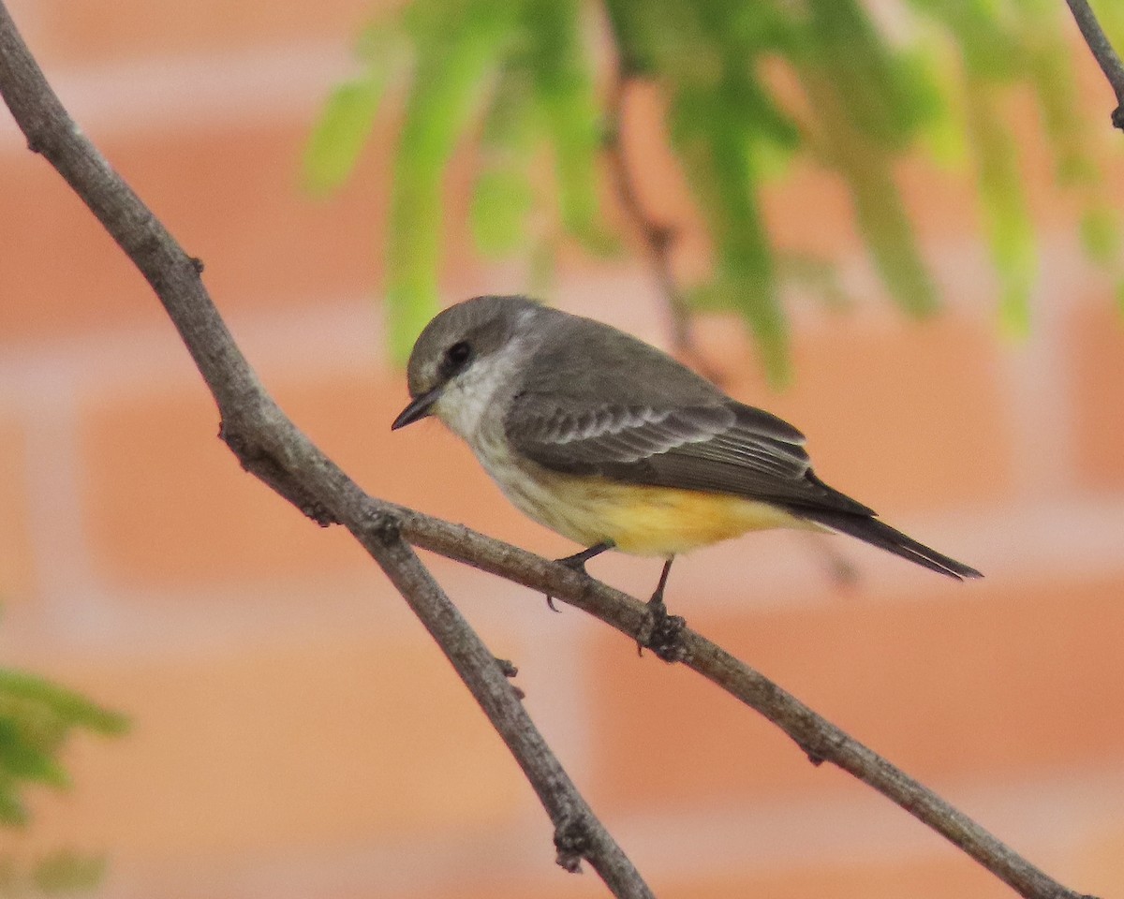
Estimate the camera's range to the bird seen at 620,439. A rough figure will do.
around 0.55 m
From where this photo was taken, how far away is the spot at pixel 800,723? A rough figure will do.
around 0.39 m
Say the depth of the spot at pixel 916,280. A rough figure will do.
around 0.48 m
